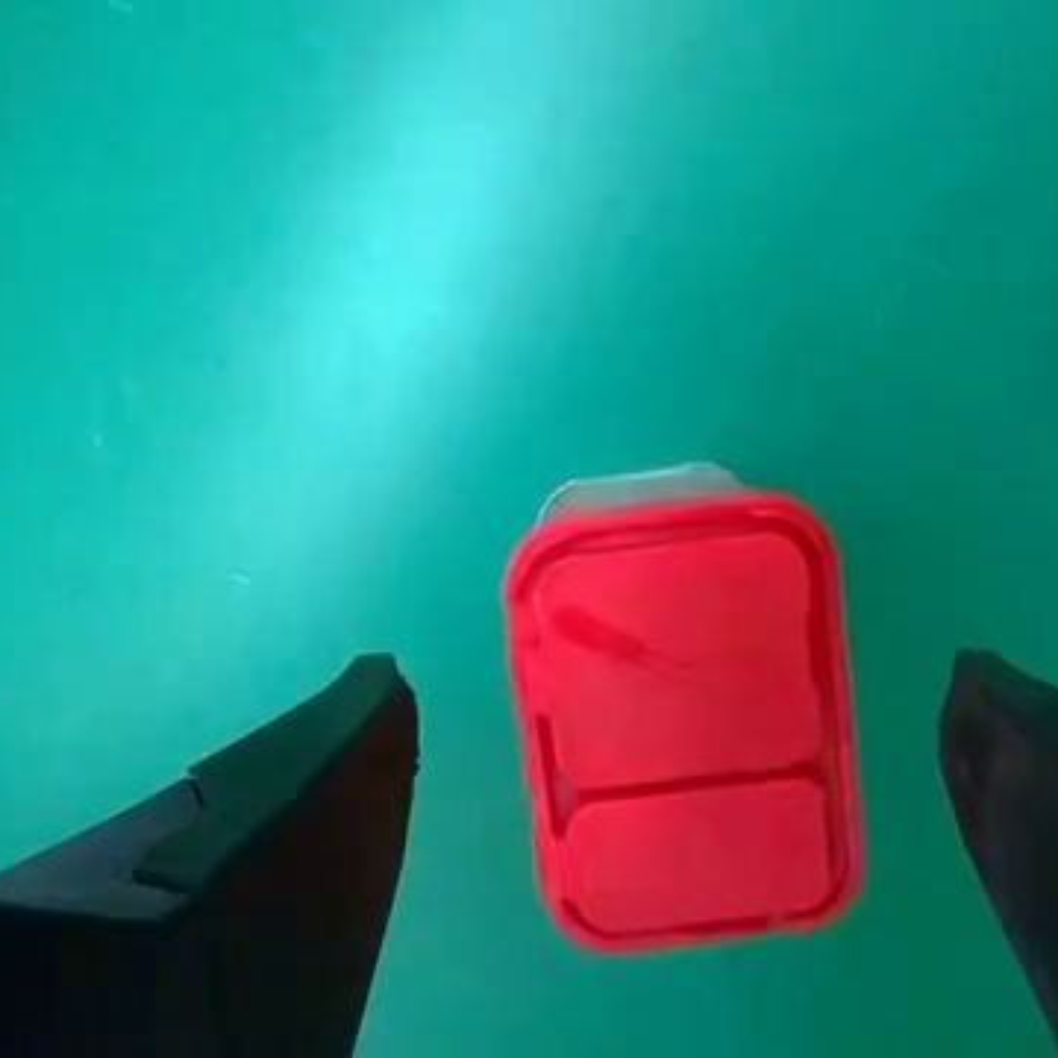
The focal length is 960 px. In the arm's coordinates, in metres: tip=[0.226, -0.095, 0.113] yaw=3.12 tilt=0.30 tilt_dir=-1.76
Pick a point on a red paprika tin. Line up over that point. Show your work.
Red paprika tin: at (686, 730)
Going straight down, the gripper lands at: (645, 658)
Error right in the image ≈ 0.006 m
Error up in the image ≈ -0.011 m
Image right, in the arm's axes = (cos(yaw), sin(yaw)) = (cos(3.12), sin(3.12)) = (-1.000, 0.022)
Image up, in the arm's axes = (-sin(yaw), cos(yaw)) = (-0.022, -1.000)
Move = error right × image right + error up × image up = 0.006 × (-1.000, 0.022) + (-0.011) × (-0.022, -1.000) = (-0.006, 0.011) m
Target = tip + move = (0.226, -0.095) + (-0.006, 0.011) = (0.220, -0.084) m
Distance to move = √((-0.006)² + 0.011²) = 0.013 m
Lined up before the move (within 0.02 m)? 0.013 < 0.02, so yes
